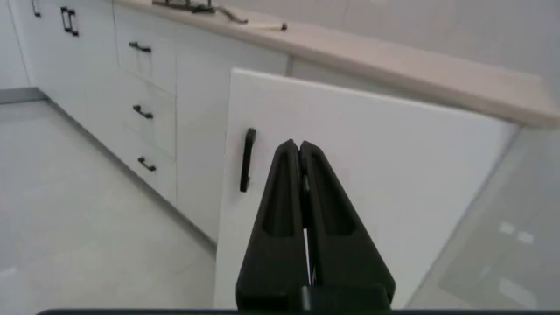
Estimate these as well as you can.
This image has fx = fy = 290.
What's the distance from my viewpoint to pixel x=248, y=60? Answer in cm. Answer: approximately 65.4 centimetres
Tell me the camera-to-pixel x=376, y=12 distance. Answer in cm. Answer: approximately 101.6 centimetres
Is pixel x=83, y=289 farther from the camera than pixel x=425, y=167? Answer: yep
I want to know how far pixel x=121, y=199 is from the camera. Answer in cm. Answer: approximately 120.2 centimetres
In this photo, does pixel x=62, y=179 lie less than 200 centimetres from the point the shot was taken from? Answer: yep
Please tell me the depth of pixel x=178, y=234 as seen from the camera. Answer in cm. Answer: approximately 107.4 centimetres
